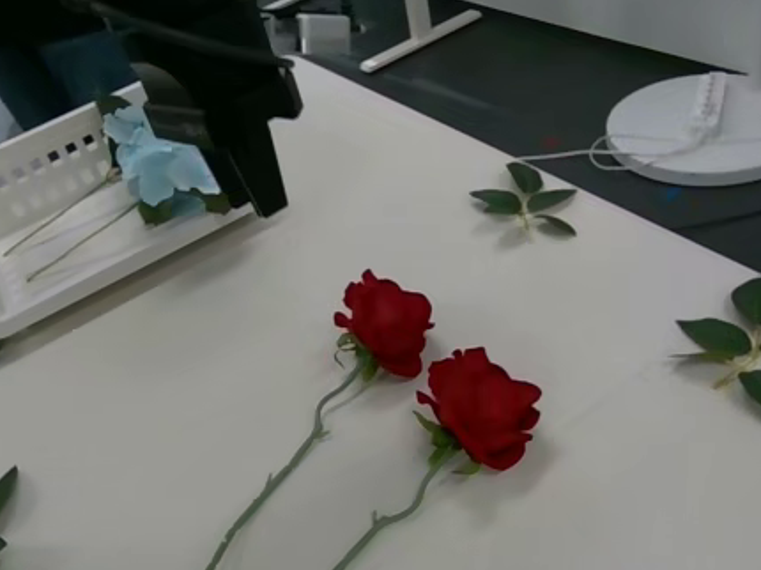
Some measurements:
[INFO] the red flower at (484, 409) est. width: 6 centimeters
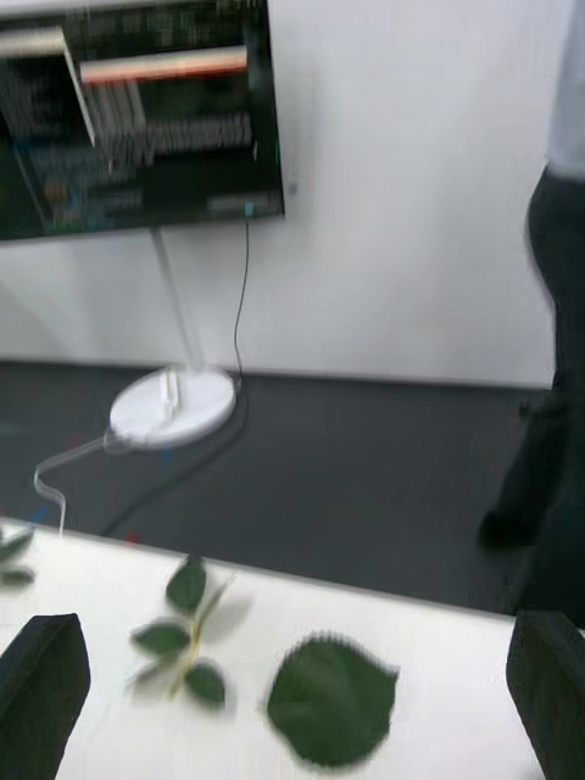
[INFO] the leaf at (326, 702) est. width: 9 centimeters
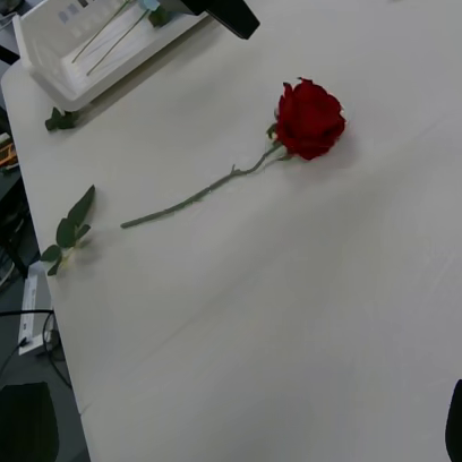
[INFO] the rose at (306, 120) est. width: 8 centimeters
